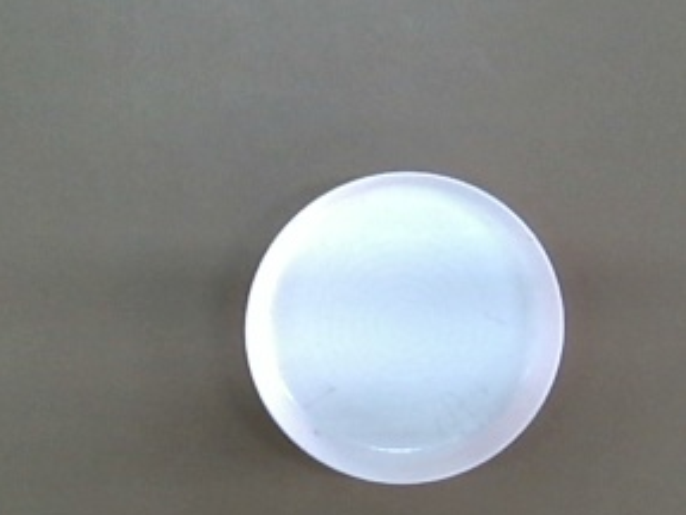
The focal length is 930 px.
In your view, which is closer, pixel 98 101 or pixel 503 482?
pixel 98 101

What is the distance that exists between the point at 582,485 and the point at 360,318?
0.570 ft

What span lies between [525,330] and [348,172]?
0.14 metres

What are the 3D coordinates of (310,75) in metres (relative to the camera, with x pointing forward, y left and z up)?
(0.526, 0.018, 0.104)

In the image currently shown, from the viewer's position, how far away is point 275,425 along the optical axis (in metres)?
0.56

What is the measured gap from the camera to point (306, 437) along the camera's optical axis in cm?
54.7

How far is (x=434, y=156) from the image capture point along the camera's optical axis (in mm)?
534

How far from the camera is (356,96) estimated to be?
0.53 m

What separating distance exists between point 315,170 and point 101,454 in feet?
0.71

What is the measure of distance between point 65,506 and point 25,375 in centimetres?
8.6

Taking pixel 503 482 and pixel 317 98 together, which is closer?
pixel 317 98

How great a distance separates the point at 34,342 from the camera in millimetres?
547

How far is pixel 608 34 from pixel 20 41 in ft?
1.09

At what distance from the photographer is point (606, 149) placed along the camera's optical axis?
535 mm

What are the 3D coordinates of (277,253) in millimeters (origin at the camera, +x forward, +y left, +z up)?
(529, 38, 2)

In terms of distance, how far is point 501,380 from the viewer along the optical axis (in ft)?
1.81

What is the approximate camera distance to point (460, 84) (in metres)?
0.53

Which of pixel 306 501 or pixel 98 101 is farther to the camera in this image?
pixel 306 501

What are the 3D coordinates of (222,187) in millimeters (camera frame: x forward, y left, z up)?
(535, 70, 41)

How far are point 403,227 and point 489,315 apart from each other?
7.4 centimetres

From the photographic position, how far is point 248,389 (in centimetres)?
55.4
